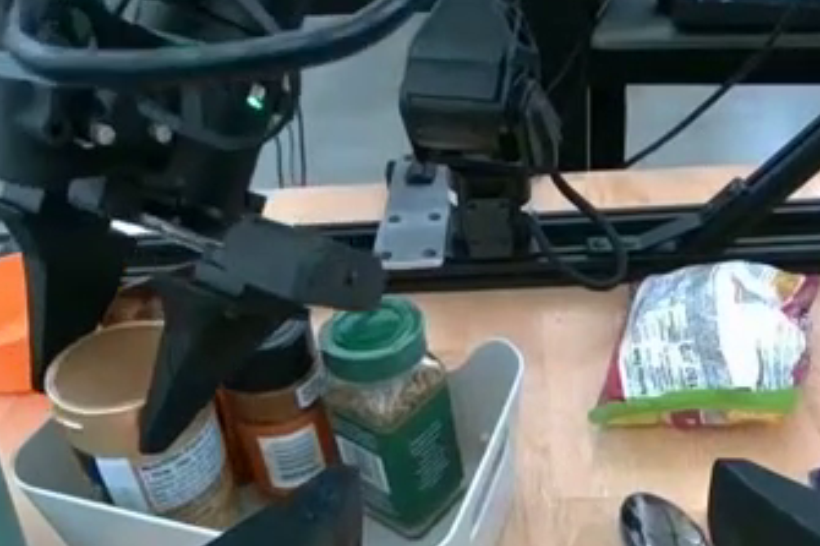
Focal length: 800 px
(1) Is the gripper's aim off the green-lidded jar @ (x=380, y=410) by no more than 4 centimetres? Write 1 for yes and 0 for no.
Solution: 0
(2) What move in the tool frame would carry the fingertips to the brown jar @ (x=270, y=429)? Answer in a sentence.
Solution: Using the gripper's own axes, the move from the fingertips to the brown jar @ (x=270, y=429) is 9.3 centimetres to the left, 9.8 centimetres down and 22.1 centimetres forward.
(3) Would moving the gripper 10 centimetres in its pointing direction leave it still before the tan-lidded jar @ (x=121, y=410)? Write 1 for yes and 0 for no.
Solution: 1
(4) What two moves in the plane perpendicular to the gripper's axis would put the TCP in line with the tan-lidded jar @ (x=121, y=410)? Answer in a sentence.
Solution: The alignment correction needed for the tan-lidded jar @ (x=121, y=410) in the gripper's own frame is 13.5 centimetres to the left and 6.6 centimetres down.
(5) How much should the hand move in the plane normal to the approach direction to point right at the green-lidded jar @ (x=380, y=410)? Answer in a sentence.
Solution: The sideways and vertical offset from the gripper's axis to the green-lidded jar @ (x=380, y=410) is 4.2 centimetres to the left and 8.0 centimetres down.
